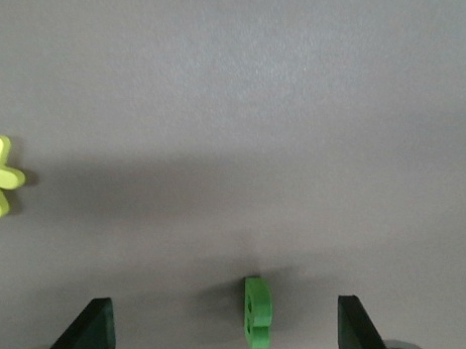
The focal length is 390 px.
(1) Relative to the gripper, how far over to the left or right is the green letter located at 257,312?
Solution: right 0.5 inches
